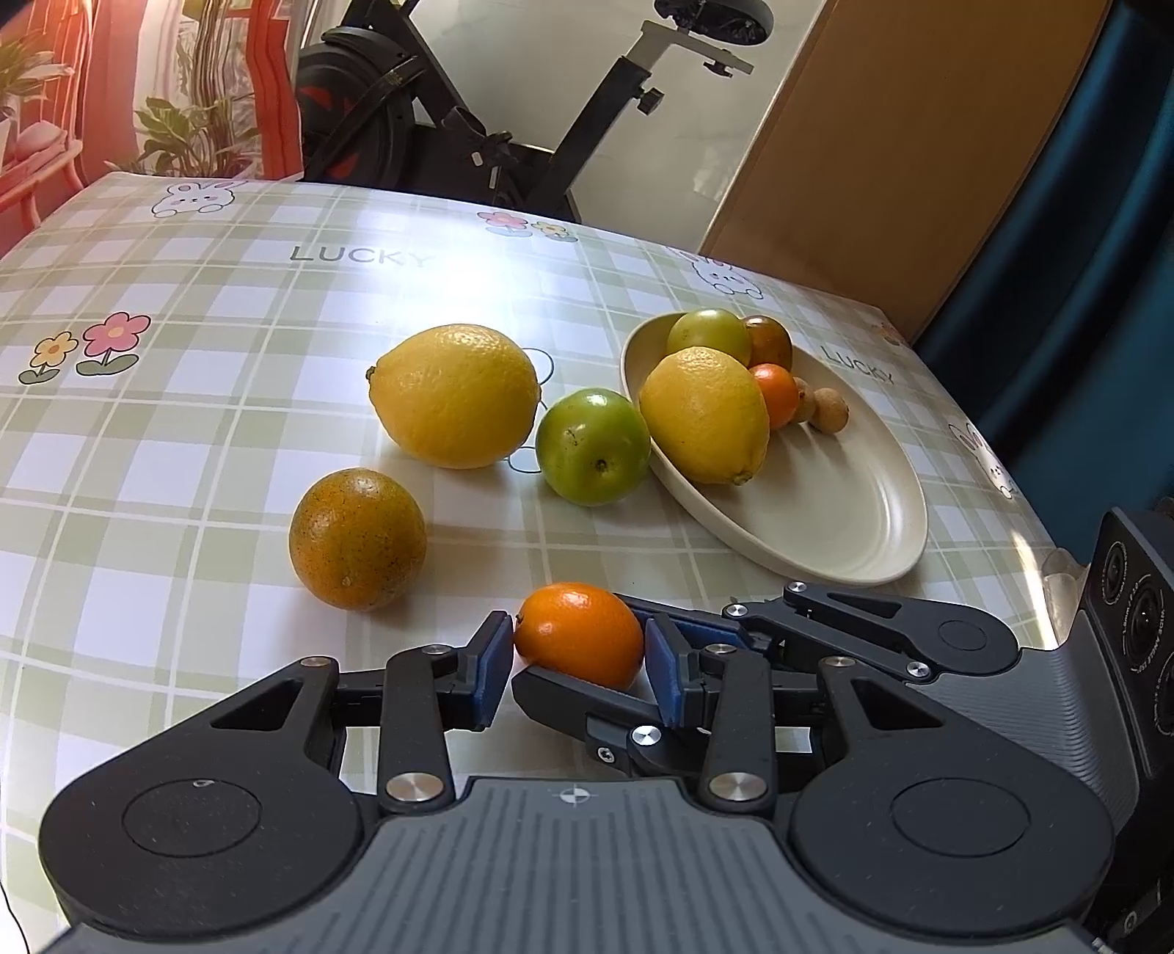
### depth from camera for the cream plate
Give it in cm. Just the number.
27.1

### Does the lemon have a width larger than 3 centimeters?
yes

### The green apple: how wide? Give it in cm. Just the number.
4.3

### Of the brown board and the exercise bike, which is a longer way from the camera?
exercise bike

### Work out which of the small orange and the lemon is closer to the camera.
small orange

